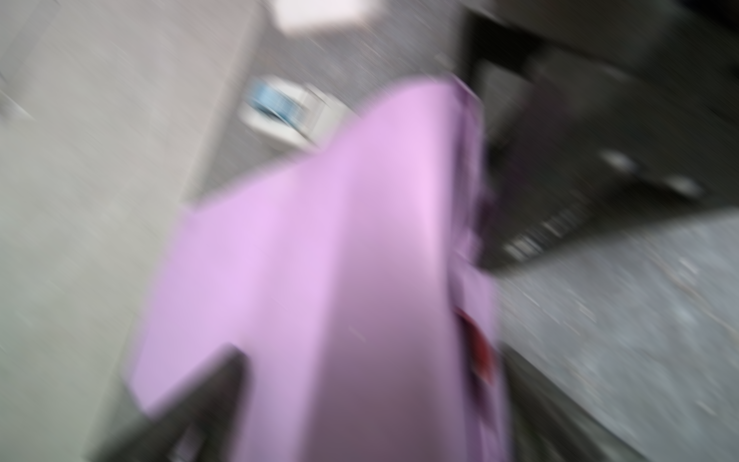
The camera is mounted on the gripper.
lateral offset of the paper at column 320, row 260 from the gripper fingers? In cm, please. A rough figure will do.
2cm to the left.
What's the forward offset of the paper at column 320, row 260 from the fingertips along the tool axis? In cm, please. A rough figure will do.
Around 2cm.
